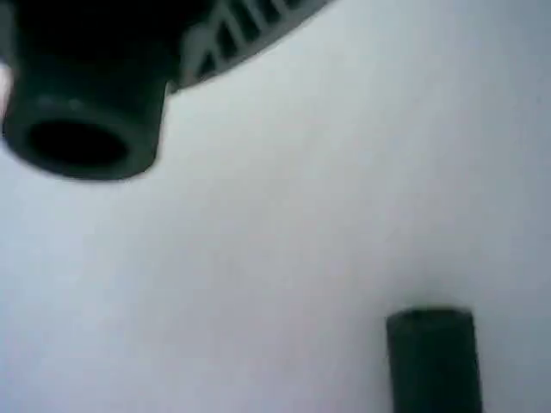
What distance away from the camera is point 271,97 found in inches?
8.53

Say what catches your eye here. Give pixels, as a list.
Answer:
- black sleeve (82, 126)

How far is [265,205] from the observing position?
0.210m

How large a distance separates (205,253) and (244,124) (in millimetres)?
73

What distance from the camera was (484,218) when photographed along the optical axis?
22.7 cm

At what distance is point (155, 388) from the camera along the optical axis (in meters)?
0.195

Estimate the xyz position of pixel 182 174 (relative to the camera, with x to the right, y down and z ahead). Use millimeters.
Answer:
(-46, -14, 206)

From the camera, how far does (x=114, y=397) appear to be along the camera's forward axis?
0.192 metres

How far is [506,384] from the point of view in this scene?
0.219 m

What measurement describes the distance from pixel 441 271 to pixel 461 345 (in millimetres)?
39

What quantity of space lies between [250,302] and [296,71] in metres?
0.129

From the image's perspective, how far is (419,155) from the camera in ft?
0.735

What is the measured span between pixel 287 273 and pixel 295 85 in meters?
0.104

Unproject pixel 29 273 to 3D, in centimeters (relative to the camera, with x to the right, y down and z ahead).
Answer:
(-11.8, 3.6, 19.3)

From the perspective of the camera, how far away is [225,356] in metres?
0.201
